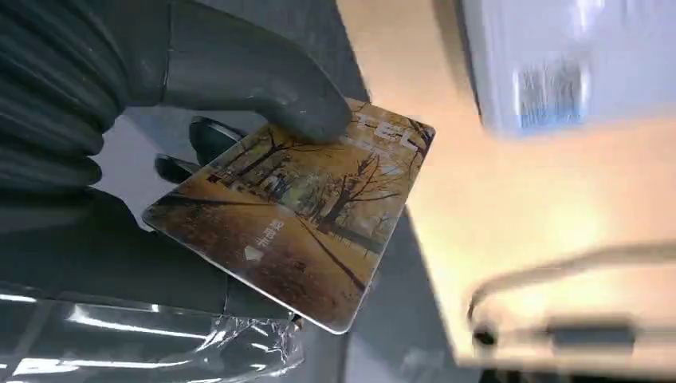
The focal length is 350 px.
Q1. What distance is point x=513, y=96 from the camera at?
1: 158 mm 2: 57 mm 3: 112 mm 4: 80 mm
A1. 1

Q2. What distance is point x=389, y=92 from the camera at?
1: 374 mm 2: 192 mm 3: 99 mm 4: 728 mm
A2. 2

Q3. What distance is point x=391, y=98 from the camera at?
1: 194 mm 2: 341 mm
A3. 1

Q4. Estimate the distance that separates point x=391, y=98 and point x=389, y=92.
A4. 4 mm

